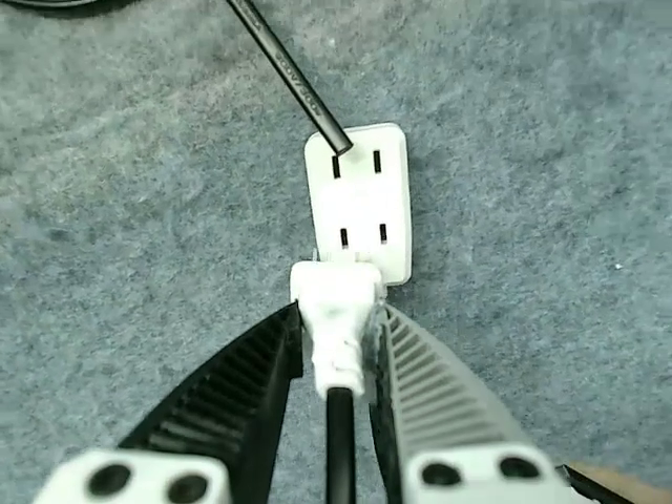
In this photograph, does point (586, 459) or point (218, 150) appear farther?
point (586, 459)

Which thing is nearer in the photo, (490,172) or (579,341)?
(490,172)

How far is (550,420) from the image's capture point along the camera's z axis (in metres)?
0.20

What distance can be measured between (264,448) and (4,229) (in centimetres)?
13.0

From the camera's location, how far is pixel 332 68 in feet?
0.48

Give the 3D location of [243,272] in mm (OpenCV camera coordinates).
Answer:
(-33, 7, 171)

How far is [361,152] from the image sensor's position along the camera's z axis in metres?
0.14

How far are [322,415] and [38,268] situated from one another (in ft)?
0.39

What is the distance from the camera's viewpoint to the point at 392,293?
0.17 meters

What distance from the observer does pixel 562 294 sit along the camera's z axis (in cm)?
17.7

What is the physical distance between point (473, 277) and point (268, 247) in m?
0.07

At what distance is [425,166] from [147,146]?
0.299 feet

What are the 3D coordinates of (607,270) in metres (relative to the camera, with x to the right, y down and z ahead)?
(0.098, 0.006, 0.173)

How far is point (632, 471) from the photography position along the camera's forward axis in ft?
0.69

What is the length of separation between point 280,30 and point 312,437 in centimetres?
15.5

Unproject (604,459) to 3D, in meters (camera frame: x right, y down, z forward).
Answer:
(0.116, 0.089, 0.206)

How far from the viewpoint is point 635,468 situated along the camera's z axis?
8.22 inches

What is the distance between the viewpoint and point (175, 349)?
18.2 centimetres

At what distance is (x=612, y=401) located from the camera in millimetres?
195

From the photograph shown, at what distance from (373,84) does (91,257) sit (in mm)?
113

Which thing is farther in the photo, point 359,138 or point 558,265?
point 558,265

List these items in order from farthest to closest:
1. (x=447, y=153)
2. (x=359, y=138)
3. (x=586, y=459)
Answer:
(x=586, y=459)
(x=447, y=153)
(x=359, y=138)

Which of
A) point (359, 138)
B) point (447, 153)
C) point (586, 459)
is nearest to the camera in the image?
point (359, 138)
